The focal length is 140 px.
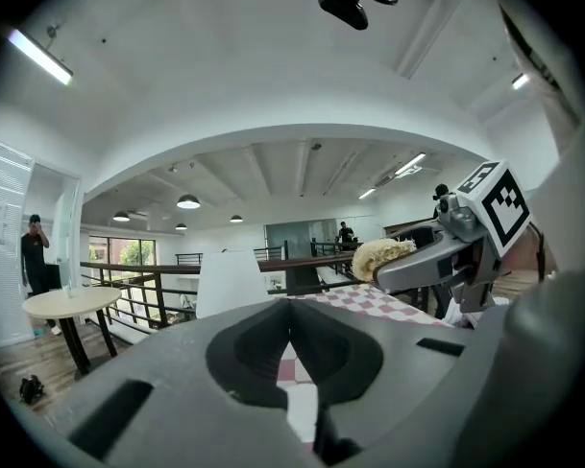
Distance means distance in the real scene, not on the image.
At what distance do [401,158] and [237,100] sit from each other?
5147mm

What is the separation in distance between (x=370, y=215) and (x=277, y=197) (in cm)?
482.2

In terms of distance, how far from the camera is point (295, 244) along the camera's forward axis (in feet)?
23.240

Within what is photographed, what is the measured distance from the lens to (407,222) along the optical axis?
5.290 metres

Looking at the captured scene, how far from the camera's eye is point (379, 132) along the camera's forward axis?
1.191 m

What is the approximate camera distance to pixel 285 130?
3.823 feet

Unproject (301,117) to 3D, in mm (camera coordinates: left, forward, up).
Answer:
(-87, 1100, 1064)

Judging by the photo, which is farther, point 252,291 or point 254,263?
point 254,263

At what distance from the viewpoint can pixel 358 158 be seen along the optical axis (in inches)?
161.66

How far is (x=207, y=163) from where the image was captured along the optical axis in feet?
11.558

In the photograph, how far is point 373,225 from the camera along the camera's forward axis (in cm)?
691.3

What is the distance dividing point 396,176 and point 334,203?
320.5 cm

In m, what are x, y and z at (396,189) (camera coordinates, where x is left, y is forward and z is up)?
(-4.720, 5.644, 1.985)

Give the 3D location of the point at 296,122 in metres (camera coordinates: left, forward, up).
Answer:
(-0.041, 1.096, 1.000)

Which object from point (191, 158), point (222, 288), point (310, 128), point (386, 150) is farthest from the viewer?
point (386, 150)

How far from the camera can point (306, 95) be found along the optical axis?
43.93 inches

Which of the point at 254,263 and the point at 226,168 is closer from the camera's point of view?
the point at 254,263

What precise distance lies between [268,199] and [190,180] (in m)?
3.493

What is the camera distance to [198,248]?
6.290m

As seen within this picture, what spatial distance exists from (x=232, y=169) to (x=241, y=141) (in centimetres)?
355.0

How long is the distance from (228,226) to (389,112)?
6.877 meters

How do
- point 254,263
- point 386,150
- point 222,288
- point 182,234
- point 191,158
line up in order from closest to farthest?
point 222,288
point 254,263
point 191,158
point 386,150
point 182,234

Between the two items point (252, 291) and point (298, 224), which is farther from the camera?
point (298, 224)
